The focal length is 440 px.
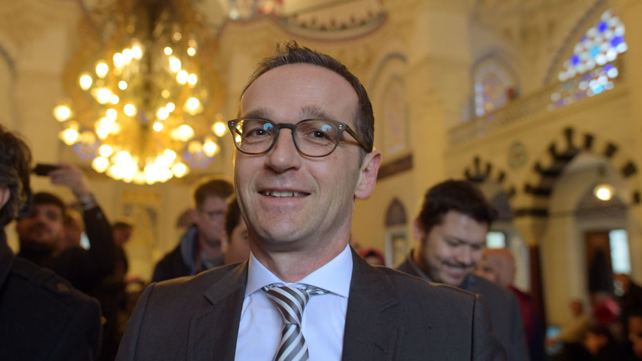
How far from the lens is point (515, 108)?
8156 mm

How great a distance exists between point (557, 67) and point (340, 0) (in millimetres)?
7443

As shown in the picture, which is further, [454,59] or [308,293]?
[454,59]

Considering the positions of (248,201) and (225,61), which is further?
(225,61)

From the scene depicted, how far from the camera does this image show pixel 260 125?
1062 mm

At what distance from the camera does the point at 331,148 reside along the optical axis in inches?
40.8

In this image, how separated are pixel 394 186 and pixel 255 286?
1061cm

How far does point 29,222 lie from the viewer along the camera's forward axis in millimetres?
2223

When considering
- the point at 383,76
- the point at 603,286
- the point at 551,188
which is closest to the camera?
the point at 551,188

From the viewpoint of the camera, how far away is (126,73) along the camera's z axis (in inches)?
244

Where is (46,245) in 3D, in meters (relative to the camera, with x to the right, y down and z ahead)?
(-1.36, 0.32, 2.19)

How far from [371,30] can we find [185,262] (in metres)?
11.8

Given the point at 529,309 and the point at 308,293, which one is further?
the point at 529,309

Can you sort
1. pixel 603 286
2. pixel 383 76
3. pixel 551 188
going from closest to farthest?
pixel 551 188 → pixel 603 286 → pixel 383 76

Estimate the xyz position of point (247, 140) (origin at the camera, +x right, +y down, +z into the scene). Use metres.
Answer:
(-0.18, -0.10, 1.09)

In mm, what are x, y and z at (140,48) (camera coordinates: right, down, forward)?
(-2441, -1781, 5984)

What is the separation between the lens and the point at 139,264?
1325cm

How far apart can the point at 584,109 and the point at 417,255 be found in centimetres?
601

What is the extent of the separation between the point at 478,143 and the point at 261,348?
8448 mm

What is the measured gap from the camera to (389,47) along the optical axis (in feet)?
39.8

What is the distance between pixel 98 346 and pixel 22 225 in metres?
1.05

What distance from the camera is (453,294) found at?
1062mm

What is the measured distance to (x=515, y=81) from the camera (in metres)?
11.6
